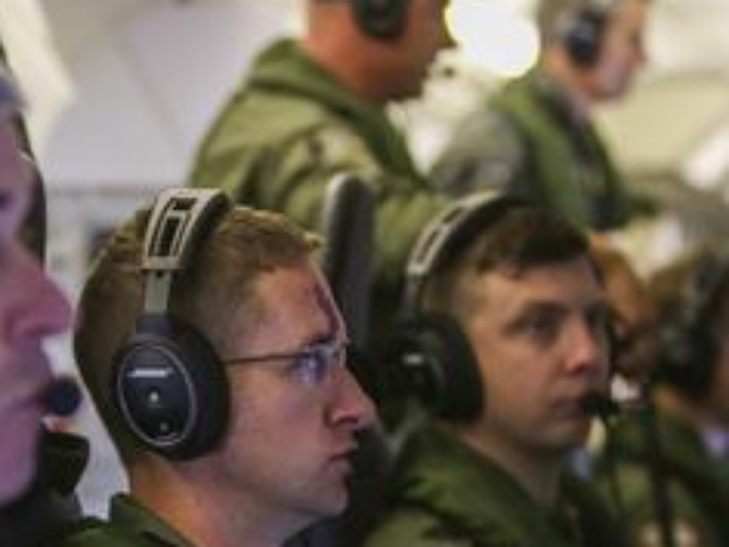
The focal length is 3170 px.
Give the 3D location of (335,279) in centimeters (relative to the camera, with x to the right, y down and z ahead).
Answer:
(-3, 1, 364)

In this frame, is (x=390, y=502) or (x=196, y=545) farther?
(x=390, y=502)

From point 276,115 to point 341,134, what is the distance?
0.12 m

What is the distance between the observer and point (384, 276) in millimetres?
4688

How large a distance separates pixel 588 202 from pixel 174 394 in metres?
3.21

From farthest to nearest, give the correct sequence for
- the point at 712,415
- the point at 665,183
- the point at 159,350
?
1. the point at 665,183
2. the point at 712,415
3. the point at 159,350

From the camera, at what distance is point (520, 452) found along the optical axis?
421cm

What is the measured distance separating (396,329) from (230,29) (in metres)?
7.13

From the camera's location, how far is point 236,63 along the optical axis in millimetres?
11135

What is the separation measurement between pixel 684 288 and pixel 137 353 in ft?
12.5

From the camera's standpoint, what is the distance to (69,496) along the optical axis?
3.06 meters

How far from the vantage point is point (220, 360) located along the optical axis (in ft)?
10.0

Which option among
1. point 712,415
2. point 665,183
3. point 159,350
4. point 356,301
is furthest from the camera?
point 665,183

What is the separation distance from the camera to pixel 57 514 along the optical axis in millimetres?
2984

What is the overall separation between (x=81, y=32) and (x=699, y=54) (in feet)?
15.6

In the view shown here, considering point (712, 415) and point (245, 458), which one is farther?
point (712, 415)

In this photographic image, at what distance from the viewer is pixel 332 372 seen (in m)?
3.15

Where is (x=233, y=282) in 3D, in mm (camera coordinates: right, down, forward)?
(-127, 9, 3066)

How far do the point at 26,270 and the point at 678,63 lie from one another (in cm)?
1294

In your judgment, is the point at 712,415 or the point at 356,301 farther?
the point at 712,415

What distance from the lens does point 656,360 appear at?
20.9 feet

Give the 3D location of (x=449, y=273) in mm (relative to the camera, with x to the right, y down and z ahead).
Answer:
(111, 0, 4153)

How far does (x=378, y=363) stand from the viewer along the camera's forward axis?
4.00 meters
